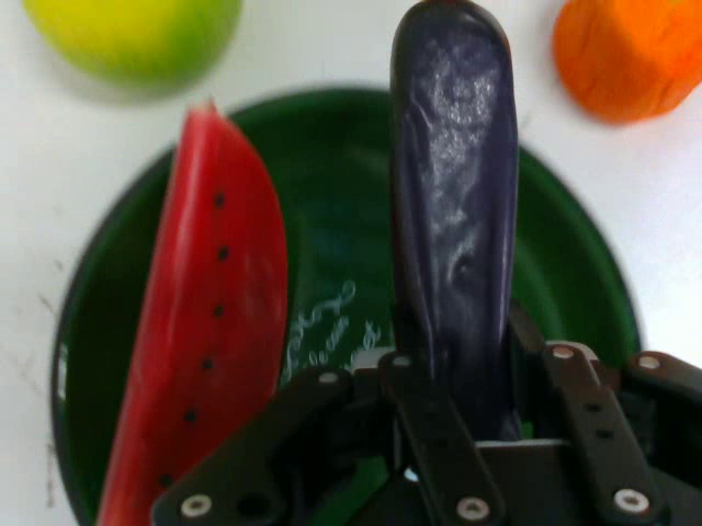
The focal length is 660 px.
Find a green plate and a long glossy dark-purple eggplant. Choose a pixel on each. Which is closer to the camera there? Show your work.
Green plate: at (323, 141), depth ≈ 26.2 cm
Long glossy dark-purple eggplant: at (452, 84), depth ≈ 17.2 cm
Depths: 17.2 < 26.2
Closer: long glossy dark-purple eggplant
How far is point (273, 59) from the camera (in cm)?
28.4
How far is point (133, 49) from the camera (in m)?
0.246
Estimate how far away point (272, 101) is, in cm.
25.3
